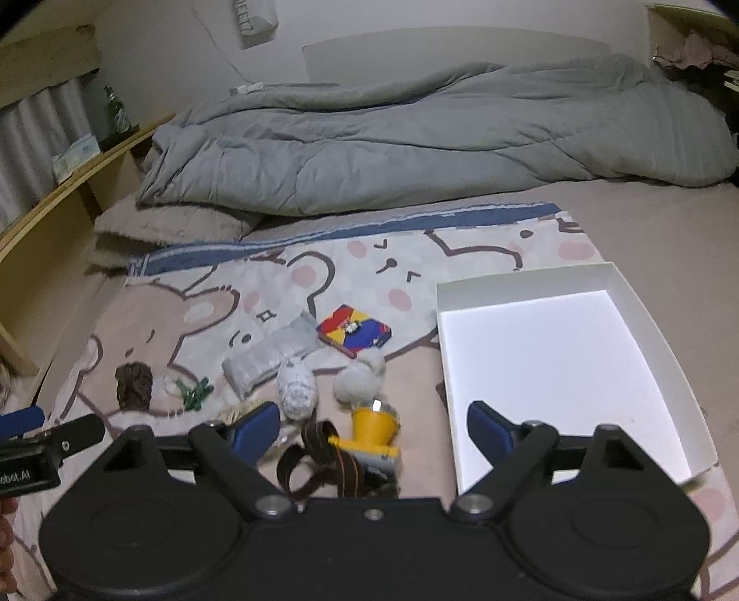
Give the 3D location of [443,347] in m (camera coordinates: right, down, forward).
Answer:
(0.075, 0.033, 0.379)

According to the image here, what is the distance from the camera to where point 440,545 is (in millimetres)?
46

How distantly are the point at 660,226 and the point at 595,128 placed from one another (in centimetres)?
30.5

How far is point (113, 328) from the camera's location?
54.8 centimetres

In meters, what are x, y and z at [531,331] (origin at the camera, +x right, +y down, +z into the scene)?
(0.204, 0.016, 0.417)

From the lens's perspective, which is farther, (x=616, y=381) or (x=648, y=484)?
(x=616, y=381)

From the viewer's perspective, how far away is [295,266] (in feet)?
1.928

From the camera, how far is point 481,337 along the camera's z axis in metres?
0.428

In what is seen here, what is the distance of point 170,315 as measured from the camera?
1.888 feet

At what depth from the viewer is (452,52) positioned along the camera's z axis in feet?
2.929

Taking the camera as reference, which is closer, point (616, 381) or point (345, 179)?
point (616, 381)

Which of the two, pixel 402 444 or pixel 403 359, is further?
pixel 403 359

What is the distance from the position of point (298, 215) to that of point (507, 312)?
0.538 m

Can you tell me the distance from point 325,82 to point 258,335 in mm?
953

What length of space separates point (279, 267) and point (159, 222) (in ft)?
1.185

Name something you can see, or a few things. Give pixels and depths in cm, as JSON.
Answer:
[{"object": "yellow headlamp", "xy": [374, 428], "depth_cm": 32.8}, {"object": "dark strap", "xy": [330, 458], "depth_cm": 30.1}, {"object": "empty white tray", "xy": [550, 361], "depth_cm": 37.9}, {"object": "white fluffy ball", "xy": [360, 383], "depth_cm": 37.7}]

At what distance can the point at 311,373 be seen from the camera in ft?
1.331

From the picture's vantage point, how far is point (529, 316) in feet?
1.427
